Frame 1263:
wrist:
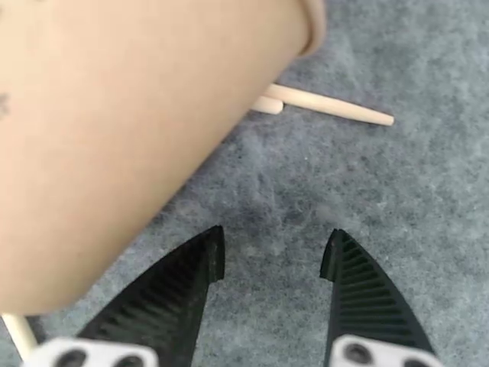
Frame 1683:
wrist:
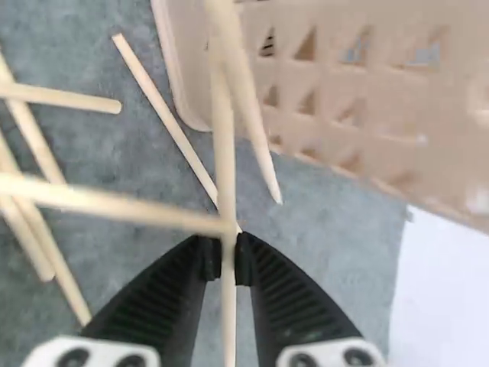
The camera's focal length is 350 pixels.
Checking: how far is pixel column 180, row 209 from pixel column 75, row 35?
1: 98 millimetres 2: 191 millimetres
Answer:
1
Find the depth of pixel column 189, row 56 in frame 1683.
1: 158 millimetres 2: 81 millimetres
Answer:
1
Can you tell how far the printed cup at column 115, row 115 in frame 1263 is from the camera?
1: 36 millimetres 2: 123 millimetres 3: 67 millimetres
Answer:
3
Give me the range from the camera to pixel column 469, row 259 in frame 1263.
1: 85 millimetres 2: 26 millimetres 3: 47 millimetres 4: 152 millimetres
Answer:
4
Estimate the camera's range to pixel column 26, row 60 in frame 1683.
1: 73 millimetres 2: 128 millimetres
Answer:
2
